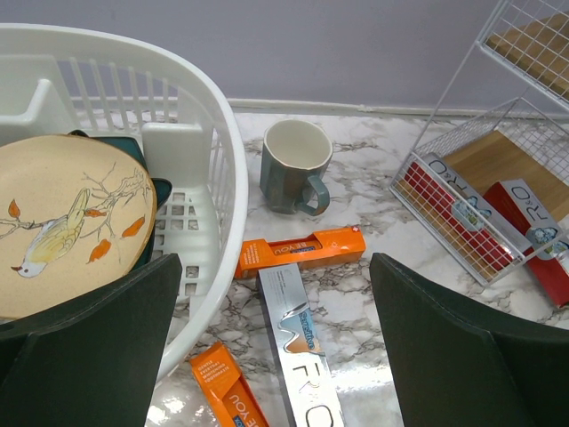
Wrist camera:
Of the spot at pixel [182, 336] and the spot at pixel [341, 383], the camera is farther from the spot at pixel [341, 383].
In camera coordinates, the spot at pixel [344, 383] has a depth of 38 cm.
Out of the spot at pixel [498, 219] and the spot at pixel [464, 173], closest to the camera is the spot at pixel [498, 219].
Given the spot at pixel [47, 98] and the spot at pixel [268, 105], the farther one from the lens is the spot at pixel [268, 105].
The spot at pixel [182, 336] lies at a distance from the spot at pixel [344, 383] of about 23 cm.
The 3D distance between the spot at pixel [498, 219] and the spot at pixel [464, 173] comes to 13 cm.
